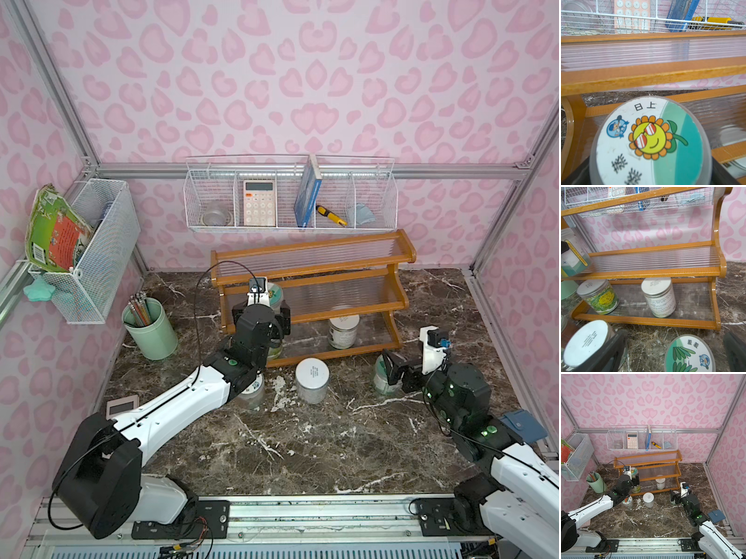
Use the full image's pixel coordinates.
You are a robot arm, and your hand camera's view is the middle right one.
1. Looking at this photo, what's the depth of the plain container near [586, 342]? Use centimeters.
24.4cm.
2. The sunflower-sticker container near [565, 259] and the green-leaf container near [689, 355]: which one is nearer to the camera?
The green-leaf container.
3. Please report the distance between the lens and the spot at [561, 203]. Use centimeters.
62.2cm.
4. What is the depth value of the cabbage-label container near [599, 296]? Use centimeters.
35.9cm.
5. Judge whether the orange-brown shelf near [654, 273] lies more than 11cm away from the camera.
Yes.
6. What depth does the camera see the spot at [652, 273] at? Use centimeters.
24.9cm.
